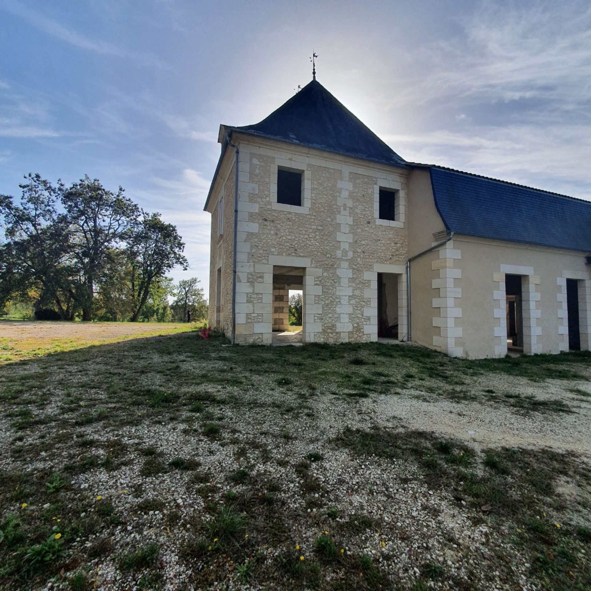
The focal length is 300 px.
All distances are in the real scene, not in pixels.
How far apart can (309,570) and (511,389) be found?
16.3ft

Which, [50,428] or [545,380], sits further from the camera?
[545,380]

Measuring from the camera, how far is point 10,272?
21.6 metres

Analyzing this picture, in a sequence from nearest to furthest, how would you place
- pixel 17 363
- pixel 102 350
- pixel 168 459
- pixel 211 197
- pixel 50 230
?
pixel 168 459 → pixel 17 363 → pixel 102 350 → pixel 211 197 → pixel 50 230

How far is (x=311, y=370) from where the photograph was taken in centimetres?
559

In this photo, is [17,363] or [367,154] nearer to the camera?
[17,363]

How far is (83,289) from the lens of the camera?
23062 millimetres

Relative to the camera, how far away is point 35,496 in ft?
5.98

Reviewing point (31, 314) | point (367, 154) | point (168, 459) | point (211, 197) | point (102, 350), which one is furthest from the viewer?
point (31, 314)

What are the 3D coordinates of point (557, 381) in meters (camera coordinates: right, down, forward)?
(4.95, 1.63, 5.66)

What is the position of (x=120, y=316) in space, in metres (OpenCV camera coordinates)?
(-16.98, 2.05, 29.11)

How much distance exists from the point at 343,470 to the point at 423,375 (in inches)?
158

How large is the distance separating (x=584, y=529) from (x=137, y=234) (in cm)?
2967

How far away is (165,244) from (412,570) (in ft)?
97.8

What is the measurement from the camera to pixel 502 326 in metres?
8.43

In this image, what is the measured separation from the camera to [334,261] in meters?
8.61

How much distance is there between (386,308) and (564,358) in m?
5.20

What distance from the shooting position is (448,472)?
231cm

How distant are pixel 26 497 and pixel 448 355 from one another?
813cm

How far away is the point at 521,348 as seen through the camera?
34.4 ft

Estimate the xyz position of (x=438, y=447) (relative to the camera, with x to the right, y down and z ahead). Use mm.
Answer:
(1292, 1367, 2701)

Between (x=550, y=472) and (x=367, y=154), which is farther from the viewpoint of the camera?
(x=367, y=154)

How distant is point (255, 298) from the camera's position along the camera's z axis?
7.87 metres
